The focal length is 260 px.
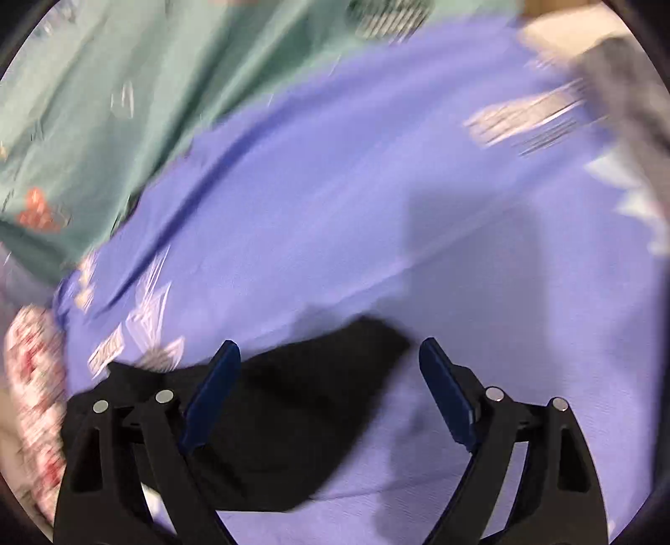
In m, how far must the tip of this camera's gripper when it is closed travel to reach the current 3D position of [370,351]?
0.028

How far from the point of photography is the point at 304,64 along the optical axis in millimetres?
282

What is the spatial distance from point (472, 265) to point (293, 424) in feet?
0.489

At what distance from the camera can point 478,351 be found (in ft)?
0.400

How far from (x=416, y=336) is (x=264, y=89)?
355mm

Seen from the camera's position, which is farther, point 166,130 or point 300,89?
point 166,130

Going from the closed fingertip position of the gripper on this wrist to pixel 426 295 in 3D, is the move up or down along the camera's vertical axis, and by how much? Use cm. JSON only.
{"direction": "up", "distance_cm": 2.3}

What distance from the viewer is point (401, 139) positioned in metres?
0.188

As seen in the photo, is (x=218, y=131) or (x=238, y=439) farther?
(x=218, y=131)

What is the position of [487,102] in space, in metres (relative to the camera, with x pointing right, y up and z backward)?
(0.154, 0.169, -0.178)

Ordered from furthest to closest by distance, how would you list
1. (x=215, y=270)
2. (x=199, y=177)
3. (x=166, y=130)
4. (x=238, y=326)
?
(x=166, y=130)
(x=199, y=177)
(x=215, y=270)
(x=238, y=326)

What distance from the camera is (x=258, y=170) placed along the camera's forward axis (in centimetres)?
22.3

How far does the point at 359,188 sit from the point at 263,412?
17.3 centimetres

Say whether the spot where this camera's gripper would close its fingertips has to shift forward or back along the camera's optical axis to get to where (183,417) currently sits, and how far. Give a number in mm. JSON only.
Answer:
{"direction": "back", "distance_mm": 67}

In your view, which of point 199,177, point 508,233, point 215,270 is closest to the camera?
point 508,233

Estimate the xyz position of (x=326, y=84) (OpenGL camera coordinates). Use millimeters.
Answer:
(-5, 194, -212)

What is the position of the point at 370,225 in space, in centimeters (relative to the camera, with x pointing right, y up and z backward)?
(2.6, 3.3, -17.2)

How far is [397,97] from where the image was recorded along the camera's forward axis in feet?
0.662

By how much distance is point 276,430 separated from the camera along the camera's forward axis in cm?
14.2

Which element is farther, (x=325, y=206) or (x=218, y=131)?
(x=218, y=131)

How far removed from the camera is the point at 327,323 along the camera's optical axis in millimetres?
160

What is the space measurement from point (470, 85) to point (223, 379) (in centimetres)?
32.1

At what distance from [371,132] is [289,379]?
0.205 m

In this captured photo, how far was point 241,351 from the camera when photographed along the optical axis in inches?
6.85

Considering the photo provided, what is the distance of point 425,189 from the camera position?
16.8 cm

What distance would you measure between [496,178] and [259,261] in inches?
7.60

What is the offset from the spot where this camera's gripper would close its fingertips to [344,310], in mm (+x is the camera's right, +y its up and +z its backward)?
(7, 13, -29)
